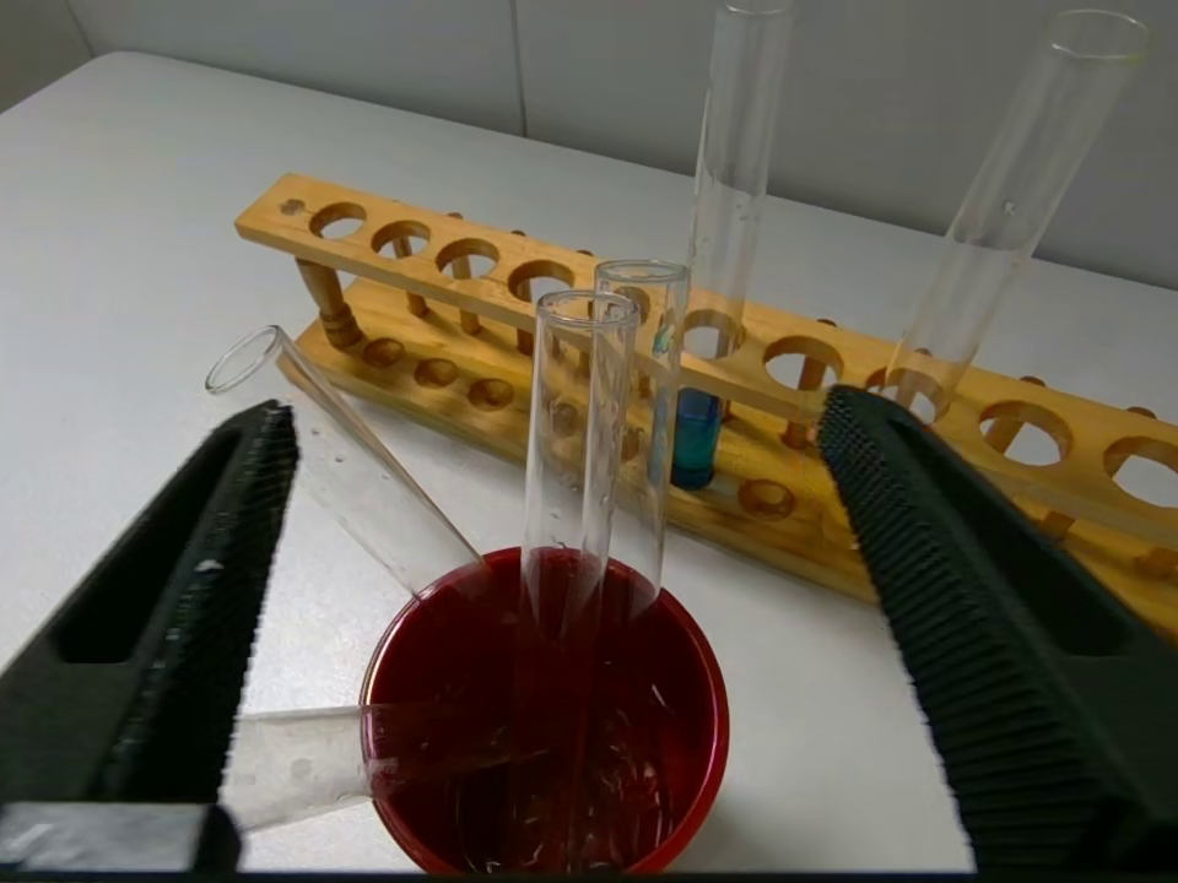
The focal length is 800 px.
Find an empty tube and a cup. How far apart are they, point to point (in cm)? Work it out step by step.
Empty tube: at (993, 209), depth ≈ 16.5 cm
Cup: at (714, 724), depth ≈ 16.9 cm
Offset across the image ≈ 12.2 cm
Depth offset = 16.9 - 16.5 = 0.4 cm
Straight-line distance = √(offset across the image² + depth offset²) = √(12.2² + 0.4²) = 12.2 cm
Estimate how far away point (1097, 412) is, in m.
0.210
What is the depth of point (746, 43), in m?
0.170
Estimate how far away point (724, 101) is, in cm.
17.9
